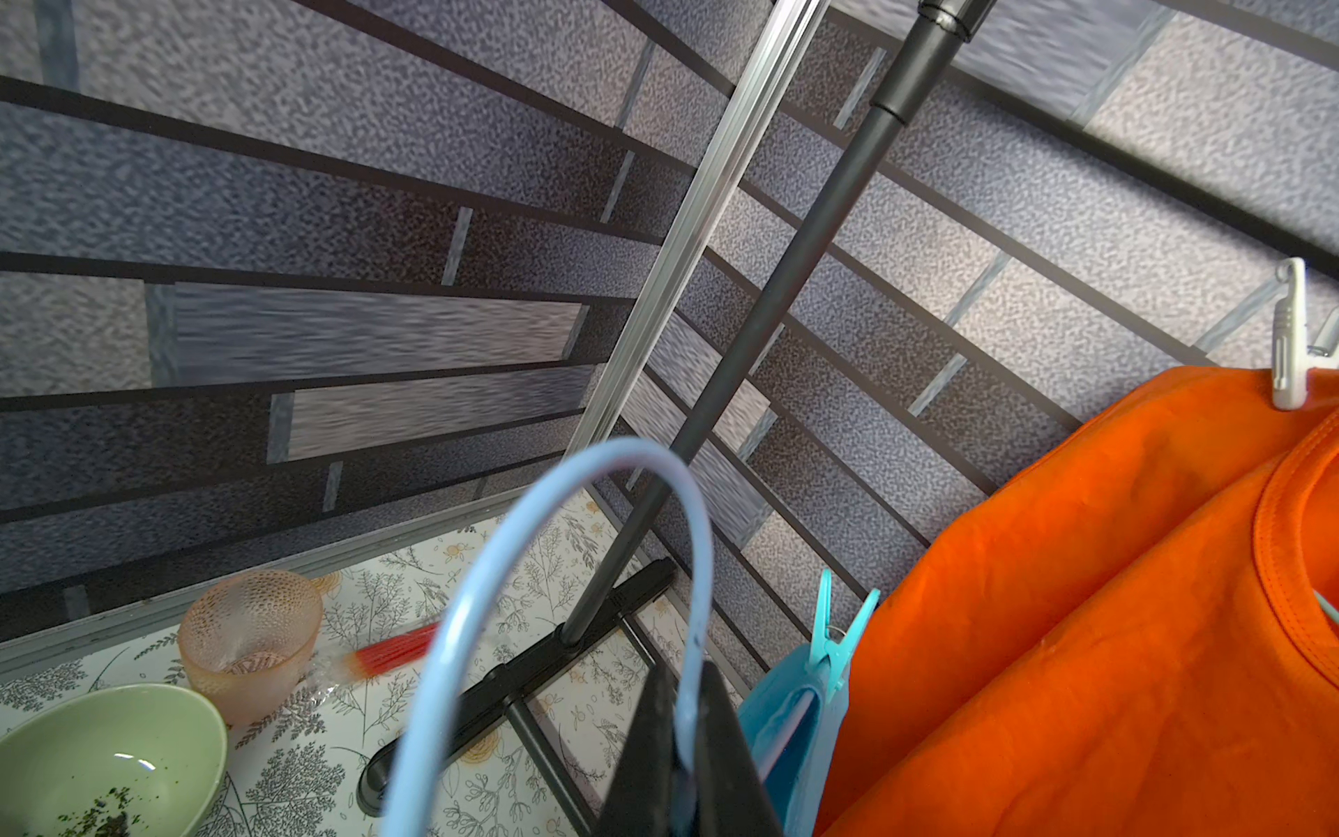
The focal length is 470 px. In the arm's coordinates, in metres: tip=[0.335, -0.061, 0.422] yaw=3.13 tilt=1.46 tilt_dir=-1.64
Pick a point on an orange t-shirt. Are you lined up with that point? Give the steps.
Orange t-shirt: pixel (1095, 669)
Going straight down, the gripper lands at: (677, 682)
Gap right in the image: about 0.292 m
Gap up in the image: about 0.096 m
Image right, in the arm's axes = (cos(yaw), sin(yaw)) = (cos(3.13), sin(3.13)) = (-1.000, 0.012)
Image up, in the arm's axes = (-sin(yaw), cos(yaw)) = (-0.012, -1.000)
Move = gap right * image right + gap up * image up = 0.292 * (-1.000, 0.012) + 0.096 * (-0.012, -1.000) = (-0.293, -0.092) m
New position = tip + move = (0.335, -0.061) + (-0.293, -0.092) = (0.042, -0.153) m
Distance to move = sqrt((-0.293)^2 + (-0.092)^2) = 0.307 m
Lined up (within 0.02 m)? 0.307 >= 0.02, so no
